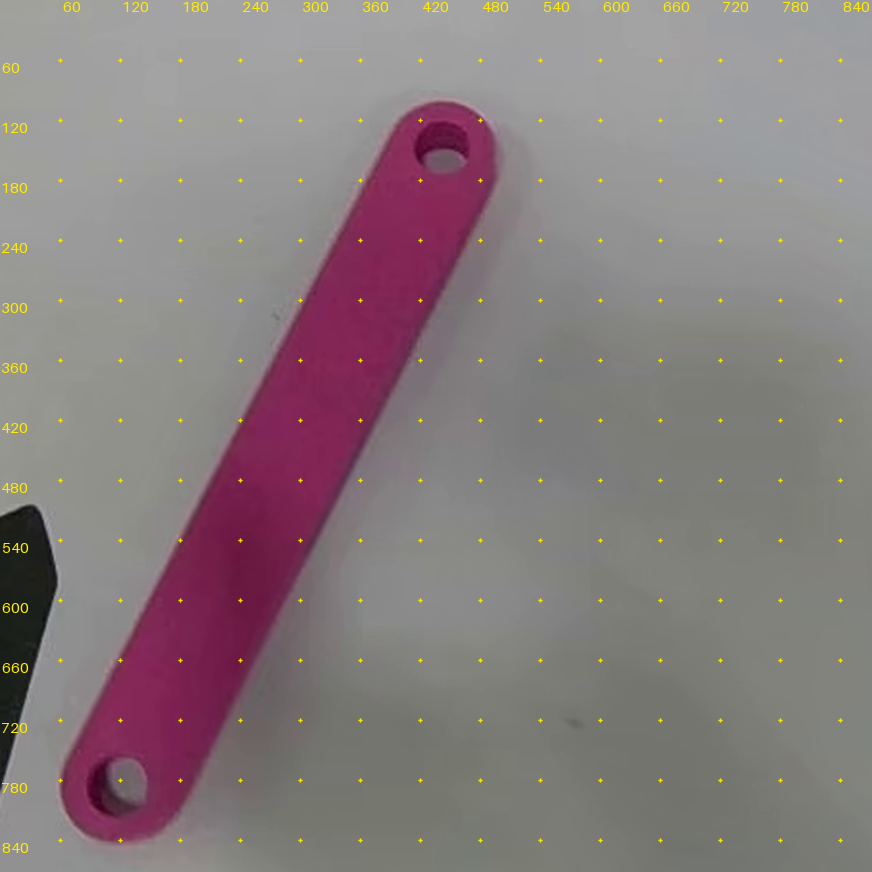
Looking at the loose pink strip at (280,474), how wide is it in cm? 1.9
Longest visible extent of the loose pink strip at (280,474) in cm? 12.8
